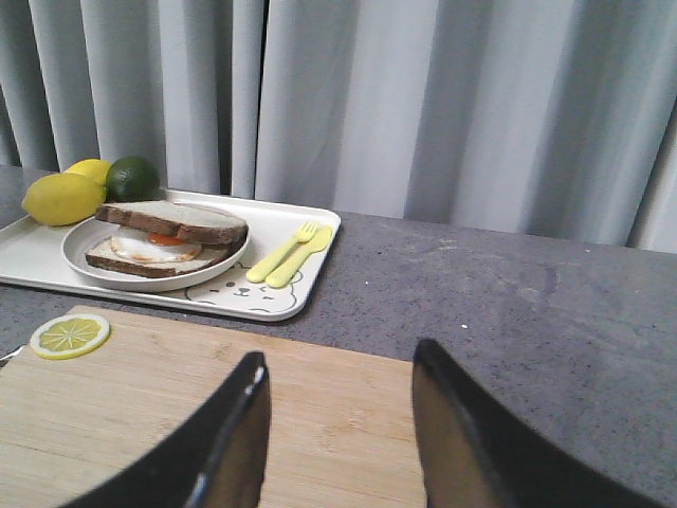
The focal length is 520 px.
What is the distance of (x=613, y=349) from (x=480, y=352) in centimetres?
12.9

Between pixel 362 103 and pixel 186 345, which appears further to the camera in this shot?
pixel 362 103

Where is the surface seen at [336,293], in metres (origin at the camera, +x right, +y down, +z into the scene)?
(0.002, 0.056, 0.558)

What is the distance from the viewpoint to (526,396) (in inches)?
16.95

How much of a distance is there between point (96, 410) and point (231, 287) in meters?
0.201

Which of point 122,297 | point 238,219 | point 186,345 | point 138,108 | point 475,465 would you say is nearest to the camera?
point 475,465

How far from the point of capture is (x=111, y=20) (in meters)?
0.734

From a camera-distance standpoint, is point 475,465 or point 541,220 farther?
point 541,220

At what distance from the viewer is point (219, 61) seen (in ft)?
2.416

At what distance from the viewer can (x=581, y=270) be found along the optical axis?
24.99 inches

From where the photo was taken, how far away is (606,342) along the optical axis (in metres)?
0.504

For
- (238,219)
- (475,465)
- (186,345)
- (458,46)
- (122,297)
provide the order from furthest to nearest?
1. (458,46)
2. (238,219)
3. (122,297)
4. (186,345)
5. (475,465)

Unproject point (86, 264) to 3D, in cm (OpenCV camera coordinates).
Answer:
(-26.3, 2.4, 55.5)

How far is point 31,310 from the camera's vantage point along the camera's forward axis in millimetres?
494

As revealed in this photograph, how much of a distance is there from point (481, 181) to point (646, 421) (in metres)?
0.404

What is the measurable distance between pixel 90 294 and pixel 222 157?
33.7cm

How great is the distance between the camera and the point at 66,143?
835 mm

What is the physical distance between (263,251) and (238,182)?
192 mm

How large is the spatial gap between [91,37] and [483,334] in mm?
651

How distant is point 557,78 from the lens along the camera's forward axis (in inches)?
25.64

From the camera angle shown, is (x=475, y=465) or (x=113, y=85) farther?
(x=113, y=85)

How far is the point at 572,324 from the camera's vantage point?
53.0 centimetres

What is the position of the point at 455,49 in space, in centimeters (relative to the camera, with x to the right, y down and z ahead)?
(15.4, -24.6, 66.9)
